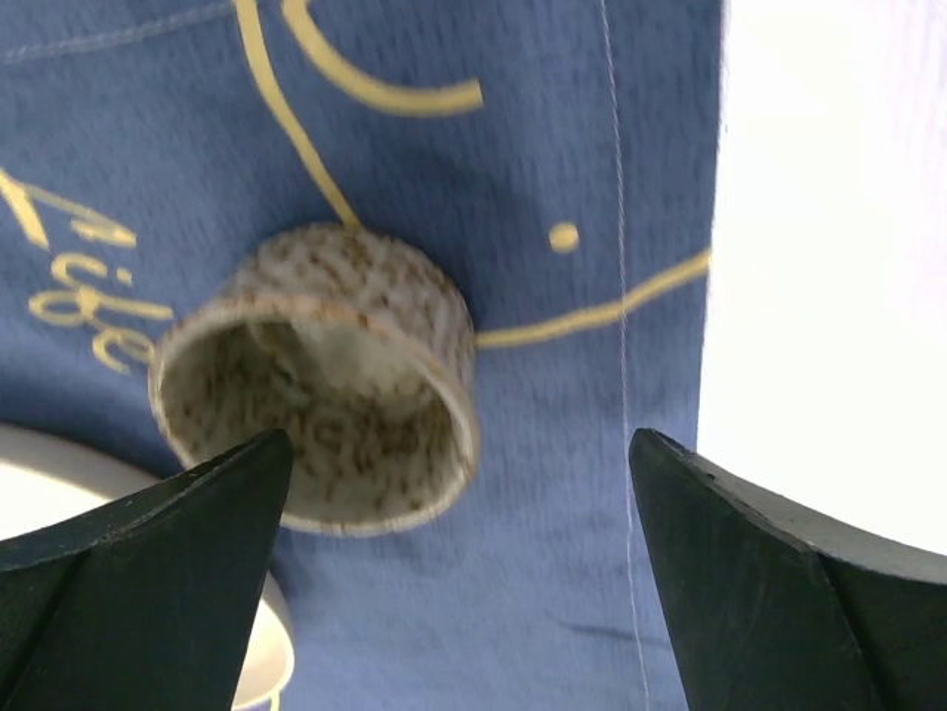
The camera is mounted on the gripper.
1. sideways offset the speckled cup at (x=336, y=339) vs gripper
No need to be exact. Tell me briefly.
32 millimetres to the left.
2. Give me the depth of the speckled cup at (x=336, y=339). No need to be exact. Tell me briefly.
About 153 millimetres.
